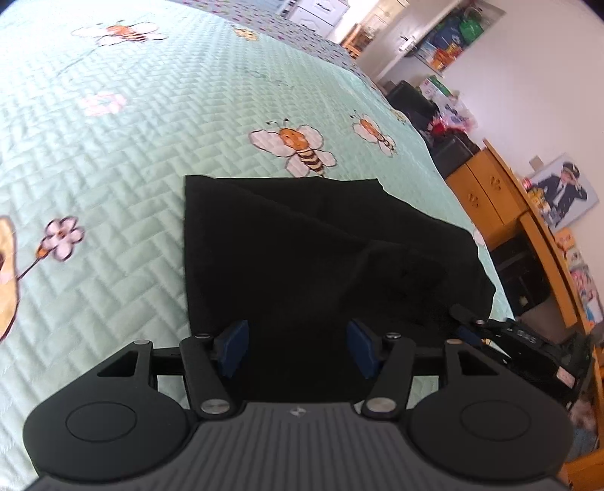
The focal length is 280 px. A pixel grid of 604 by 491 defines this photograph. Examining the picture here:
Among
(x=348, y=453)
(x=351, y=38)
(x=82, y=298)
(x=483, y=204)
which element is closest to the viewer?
(x=348, y=453)

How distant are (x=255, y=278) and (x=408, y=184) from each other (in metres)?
0.44

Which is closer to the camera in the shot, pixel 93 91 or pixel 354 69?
pixel 93 91

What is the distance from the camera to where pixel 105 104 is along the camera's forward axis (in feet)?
0.66

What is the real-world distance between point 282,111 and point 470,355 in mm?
401

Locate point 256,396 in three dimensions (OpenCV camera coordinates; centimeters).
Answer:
(-2.4, 8.0, 14.7)

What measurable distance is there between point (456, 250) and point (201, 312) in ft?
1.37

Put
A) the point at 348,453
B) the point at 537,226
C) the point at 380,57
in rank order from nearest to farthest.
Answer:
the point at 348,453
the point at 537,226
the point at 380,57

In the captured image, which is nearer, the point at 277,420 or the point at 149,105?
the point at 277,420

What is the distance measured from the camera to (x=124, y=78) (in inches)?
9.19

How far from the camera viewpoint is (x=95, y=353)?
4.56 inches

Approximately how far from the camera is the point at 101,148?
0.584ft

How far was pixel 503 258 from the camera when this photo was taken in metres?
1.15

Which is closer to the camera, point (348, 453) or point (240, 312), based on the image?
point (348, 453)

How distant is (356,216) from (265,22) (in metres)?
1.00

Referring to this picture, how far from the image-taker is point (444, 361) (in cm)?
7.8

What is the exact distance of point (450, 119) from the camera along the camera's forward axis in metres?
1.61

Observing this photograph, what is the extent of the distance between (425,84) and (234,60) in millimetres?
2083

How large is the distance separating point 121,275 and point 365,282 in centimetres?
19.3

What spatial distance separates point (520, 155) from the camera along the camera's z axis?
52.95 inches

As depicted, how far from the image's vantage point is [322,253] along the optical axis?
23.7 cm

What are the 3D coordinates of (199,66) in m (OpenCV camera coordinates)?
(-0.150, -0.289, 0.336)

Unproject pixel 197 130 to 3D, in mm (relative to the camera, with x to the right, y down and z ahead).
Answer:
(-103, -129, 255)
